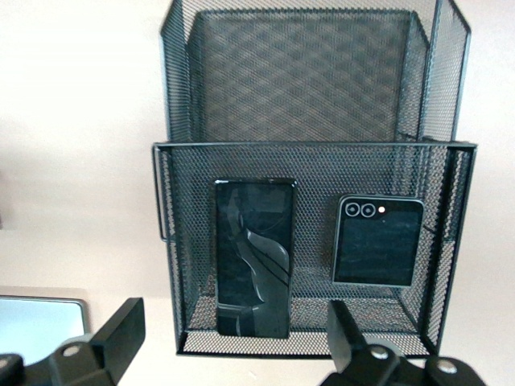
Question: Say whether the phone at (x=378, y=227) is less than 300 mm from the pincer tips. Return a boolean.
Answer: True

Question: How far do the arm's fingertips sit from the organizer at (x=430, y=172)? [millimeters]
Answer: Roughly 234 mm

